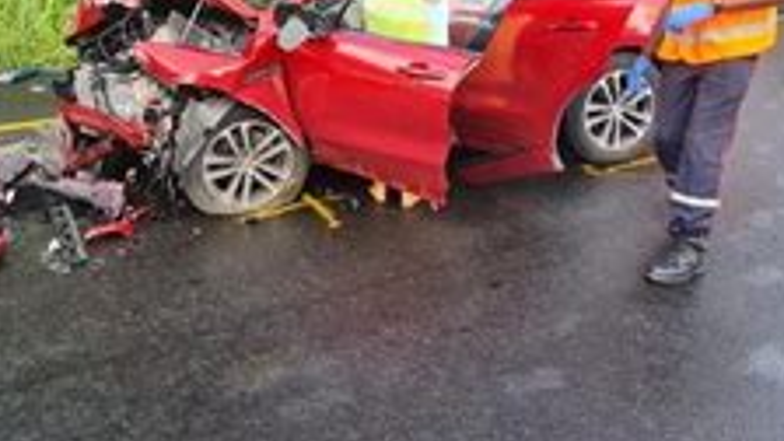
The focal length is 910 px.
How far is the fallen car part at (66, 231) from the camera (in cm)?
456.8
